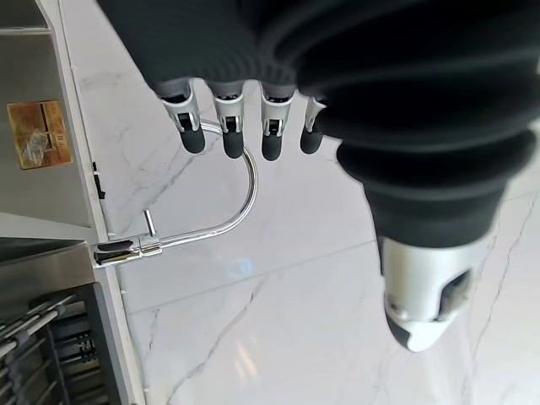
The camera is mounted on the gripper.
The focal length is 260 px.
Depth-wise, how much farther is the surface at 24,24 than the surface at 322,99? A rough figure will do.
0.36 metres
Camera-to-surface at 391,247 range? A rough figure will do.
0.08 metres
Which one is less deep in the scene, the surface at 414,354 or the surface at 304,343?
the surface at 304,343
I want to know how far the surface at 218,272 is from the camera. A rough figure will do.
0.62 metres
How far from the camera would you say the surface at 35,22 is? A rough figure will do.
0.44 metres
How far does the surface at 322,99 sit from the surface at 35,22? A rough figure will do.
0.63 metres
